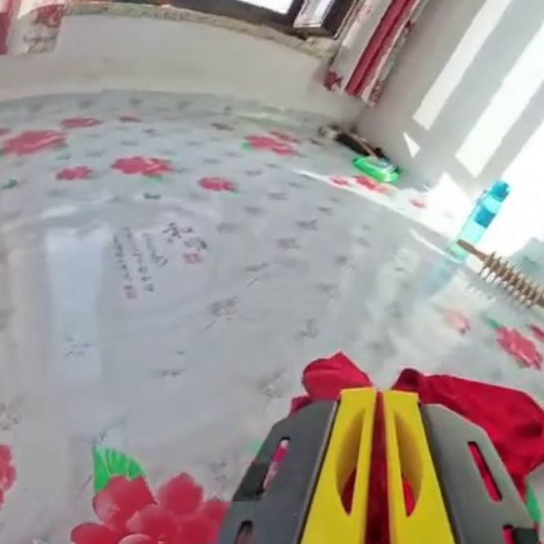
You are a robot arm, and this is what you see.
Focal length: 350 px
Depth of the surface at (444, 130) from the viewer?
A) 1.62 metres B) 4.23 metres C) 2.62 metres
A) 1.62 metres
What distance is the surface at (125, 412) from the camera at?
A) 0.39 metres B) 0.71 metres
A) 0.39 metres
What's the depth of the surface at (364, 206) in this frame?
A) 0.69 metres B) 1.21 metres C) 2.11 metres
B) 1.21 metres
Which is the closer of the two, the surface at (489, 81) or the surface at (537, 103)?
A) the surface at (537, 103) B) the surface at (489, 81)
A) the surface at (537, 103)
Between the surface at (429, 245) and the surface at (379, 373), which is nearer the lens?
A) the surface at (429, 245) B) the surface at (379, 373)
B) the surface at (379, 373)
